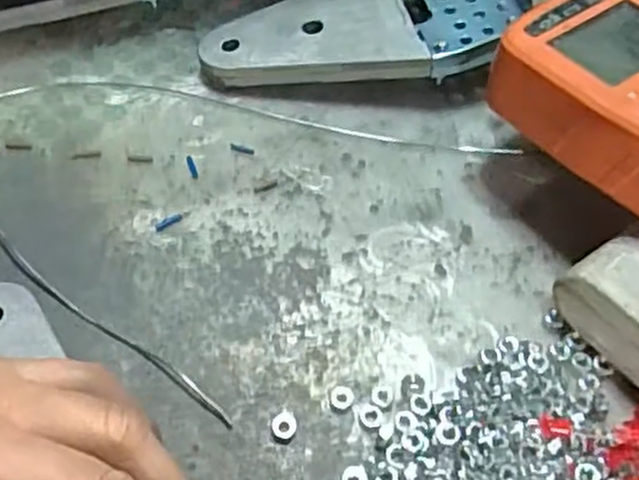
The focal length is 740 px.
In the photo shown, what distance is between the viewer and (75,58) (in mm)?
323

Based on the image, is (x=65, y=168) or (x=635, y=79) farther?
(x=65, y=168)

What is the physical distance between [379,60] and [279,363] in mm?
134

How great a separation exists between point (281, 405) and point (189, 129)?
4.91 inches

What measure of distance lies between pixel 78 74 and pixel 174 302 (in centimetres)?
12.6

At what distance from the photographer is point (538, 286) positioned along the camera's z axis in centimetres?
26.7

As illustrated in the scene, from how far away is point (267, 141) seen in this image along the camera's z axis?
30.0cm

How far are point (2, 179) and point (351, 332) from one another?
0.148 meters

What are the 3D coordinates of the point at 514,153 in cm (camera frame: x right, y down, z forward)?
(7.9, -3.5, 30.3)

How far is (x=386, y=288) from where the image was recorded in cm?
26.3

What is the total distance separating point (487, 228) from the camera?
280 millimetres

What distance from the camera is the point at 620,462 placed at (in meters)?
0.224

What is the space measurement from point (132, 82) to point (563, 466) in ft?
0.733

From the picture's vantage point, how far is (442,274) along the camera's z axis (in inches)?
10.54

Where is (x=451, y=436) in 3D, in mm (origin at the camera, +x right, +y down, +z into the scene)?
(38, 57, 221)

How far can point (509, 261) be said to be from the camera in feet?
0.895

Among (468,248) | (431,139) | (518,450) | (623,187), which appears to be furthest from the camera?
(431,139)

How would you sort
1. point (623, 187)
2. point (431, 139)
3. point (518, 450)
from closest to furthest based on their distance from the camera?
1. point (518, 450)
2. point (623, 187)
3. point (431, 139)

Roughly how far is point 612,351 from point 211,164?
16.0 centimetres

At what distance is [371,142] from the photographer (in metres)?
0.302

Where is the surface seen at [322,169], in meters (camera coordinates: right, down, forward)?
(0.001, -0.028, 0.293)

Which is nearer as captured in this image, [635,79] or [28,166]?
[635,79]
